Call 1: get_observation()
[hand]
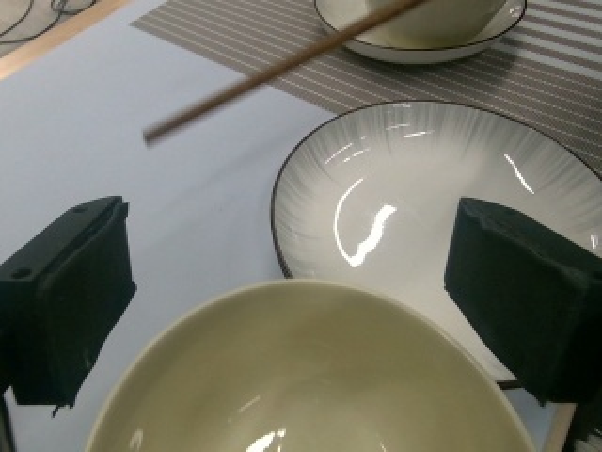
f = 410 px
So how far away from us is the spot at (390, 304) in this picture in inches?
about 5.5 inches
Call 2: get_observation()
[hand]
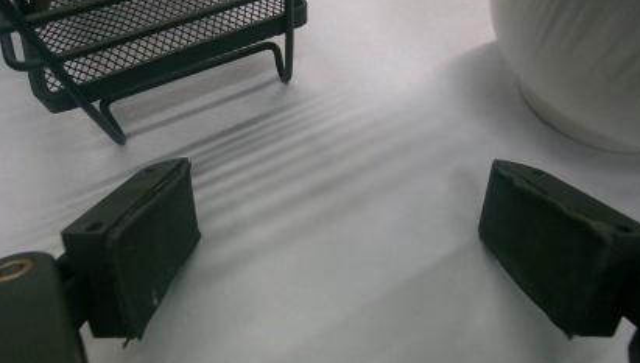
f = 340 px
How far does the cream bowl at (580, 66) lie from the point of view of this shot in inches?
about 3.3 inches
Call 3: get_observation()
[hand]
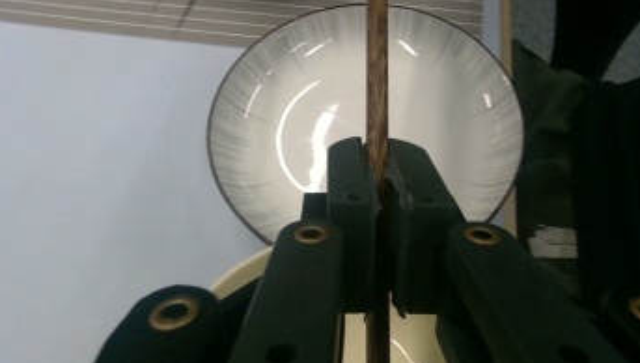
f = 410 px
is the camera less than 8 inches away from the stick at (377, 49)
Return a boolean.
true
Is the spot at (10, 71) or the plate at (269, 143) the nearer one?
the plate at (269, 143)
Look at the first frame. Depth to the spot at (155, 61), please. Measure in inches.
about 15.1 inches
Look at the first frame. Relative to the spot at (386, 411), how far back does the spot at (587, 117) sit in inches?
about 6.5 inches
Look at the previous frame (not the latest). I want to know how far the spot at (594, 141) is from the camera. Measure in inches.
about 4.5 inches
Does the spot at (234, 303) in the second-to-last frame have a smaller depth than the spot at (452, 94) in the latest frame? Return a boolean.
true
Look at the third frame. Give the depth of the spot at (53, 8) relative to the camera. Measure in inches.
about 14.4 inches
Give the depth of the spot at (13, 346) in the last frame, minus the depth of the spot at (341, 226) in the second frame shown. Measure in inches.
5.4 inches
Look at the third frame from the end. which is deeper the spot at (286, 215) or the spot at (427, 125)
the spot at (427, 125)
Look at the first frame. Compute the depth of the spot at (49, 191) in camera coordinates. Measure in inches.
about 11.4 inches
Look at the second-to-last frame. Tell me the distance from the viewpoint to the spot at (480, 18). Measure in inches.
about 6.2 inches
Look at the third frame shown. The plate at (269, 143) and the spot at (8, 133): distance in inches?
about 8.0 inches
